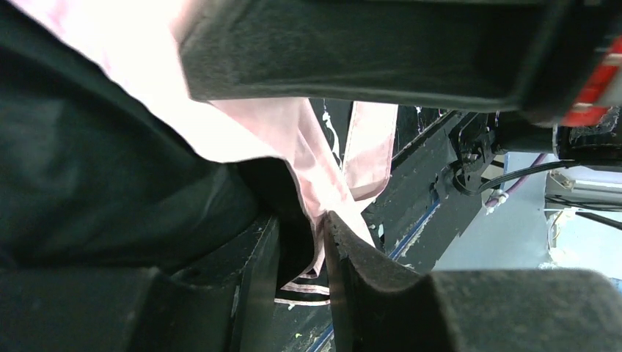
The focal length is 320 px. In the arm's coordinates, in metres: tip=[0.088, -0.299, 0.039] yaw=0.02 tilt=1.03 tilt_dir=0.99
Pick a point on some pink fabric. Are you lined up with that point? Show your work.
Pink fabric: pixel (234, 131)
Spot straight below the gripper: (292, 214)
Offset right in the picture ≈ -0.028 m
Offset up in the picture ≈ 0.039 m
Picture right, in the arm's axes = (cos(yaw), sin(yaw)) = (cos(0.02), sin(0.02)) = (1.000, 0.020)
Picture up, in the arm's axes = (-sin(yaw), cos(yaw)) = (-0.020, 1.000)
Move = offset right * picture right + offset up * picture up = -0.028 * (1.000, 0.020) + 0.039 * (-0.020, 1.000) = (-0.029, 0.038) m
New position = tip + move = (0.088, -0.299) + (-0.029, 0.038) = (0.059, -0.261) m
Length of the move = sqrt((-0.029)^2 + 0.038^2) = 0.048 m
Lined up (within 0.02 m)? 0.048 >= 0.02, so no
